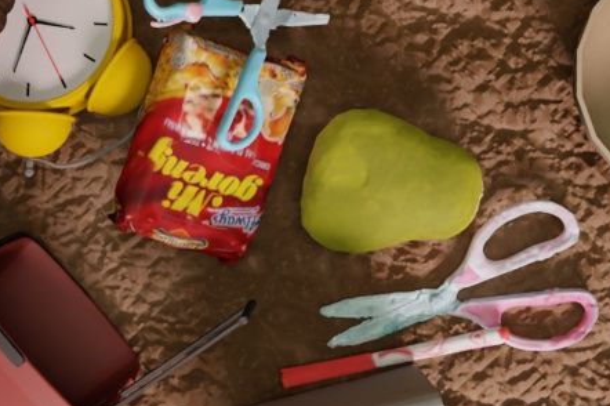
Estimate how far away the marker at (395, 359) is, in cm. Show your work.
Edges: (281, 379), (510, 334)
Actual size across the line of sight ≈ 14.4 cm
Size in the image = sqrt((510 - 281)^2 + (379 - 334)^2) = 233 px
Focal length ≈ 1270 px
Depth = focal length * actual size / size in the image = 1270 * 14.4 / 233 = 78.5 cm
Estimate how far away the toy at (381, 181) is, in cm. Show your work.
Edges: (302, 182), (483, 183)
Actual size across the line of sight ≈ 11.0 cm
Size in the image = sqrt((483 - 302)^2 + (183 - 182)^2) = 181 px
Depth = focal length * actual size / size in the image = 1270 * 11.0 / 181 = 77.2 cm
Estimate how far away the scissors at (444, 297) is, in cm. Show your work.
Edges: (327, 344), (570, 214)
Actual size across the line of sight ≈ 17.1 cm
Size in the image = sqrt((570 - 327)^2 + (344 - 214)^2) = 276 px
Depth = focal length * actual size / size in the image = 1270 * 17.1 / 276 = 78.7 cm
